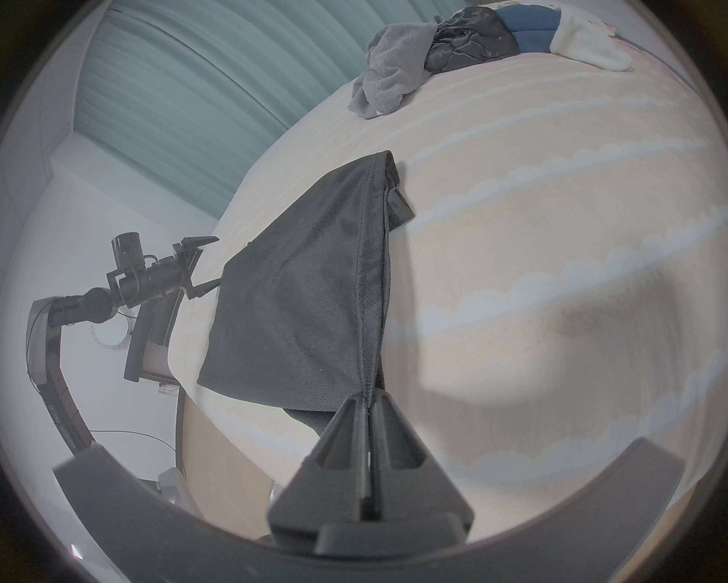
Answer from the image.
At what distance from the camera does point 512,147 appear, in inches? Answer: ~4.1 in
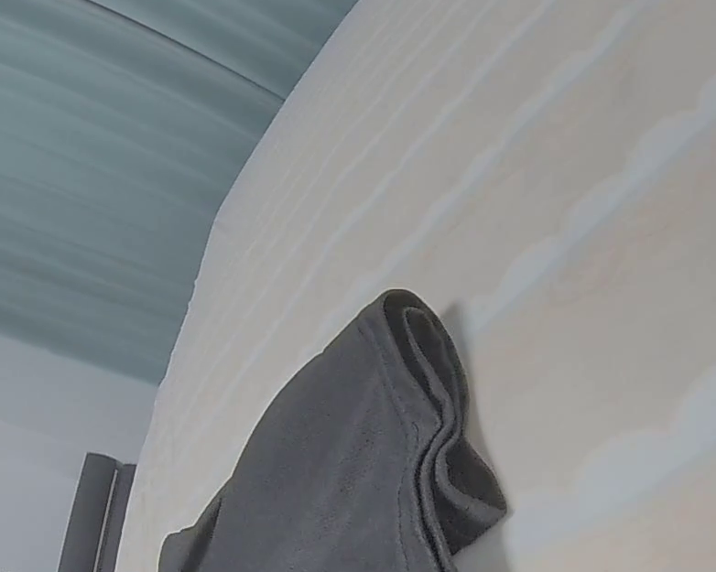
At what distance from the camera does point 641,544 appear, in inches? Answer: ~2.9 in
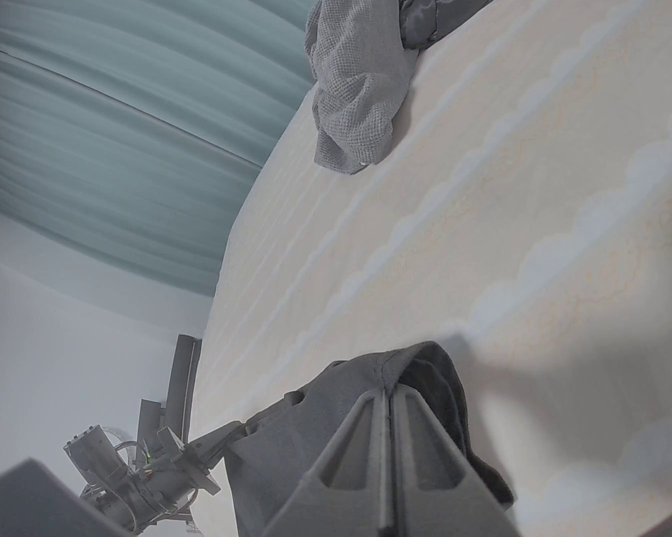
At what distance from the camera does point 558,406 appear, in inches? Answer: ~2.4 in
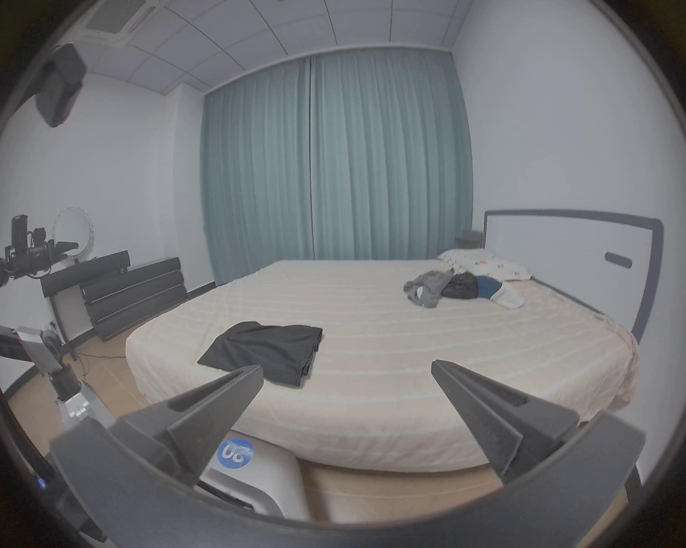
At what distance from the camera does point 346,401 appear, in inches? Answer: ~12.9 in
